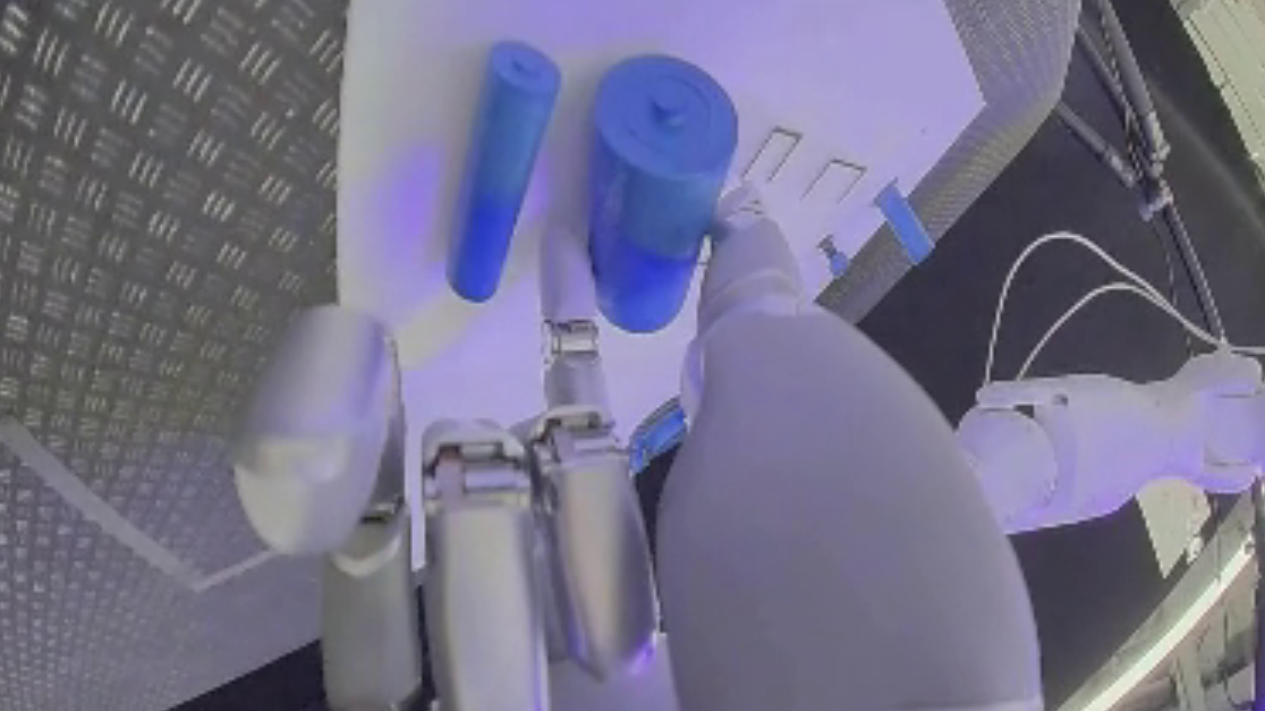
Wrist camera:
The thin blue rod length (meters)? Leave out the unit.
0.05
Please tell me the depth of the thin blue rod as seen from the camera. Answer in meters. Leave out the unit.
0.09
